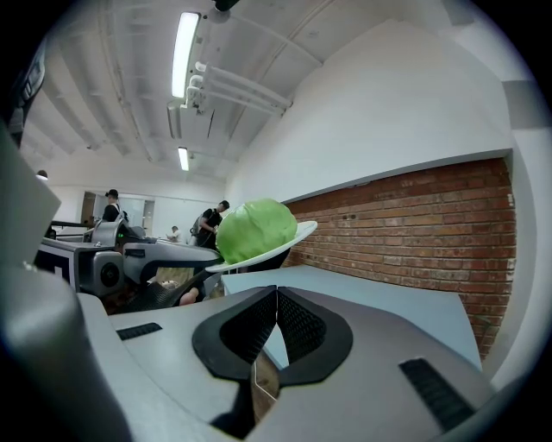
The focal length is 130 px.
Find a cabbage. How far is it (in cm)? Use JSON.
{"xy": [254, 229], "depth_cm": 12.0}
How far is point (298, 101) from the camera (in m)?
1.264
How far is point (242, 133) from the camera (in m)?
2.348
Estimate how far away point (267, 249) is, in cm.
12.0
